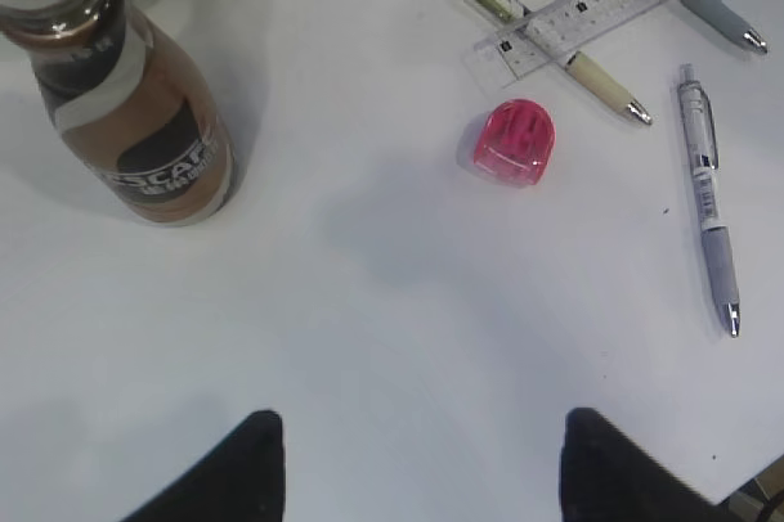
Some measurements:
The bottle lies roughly 17 centimetres from the fingertips.
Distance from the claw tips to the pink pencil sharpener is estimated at 23 centimetres.
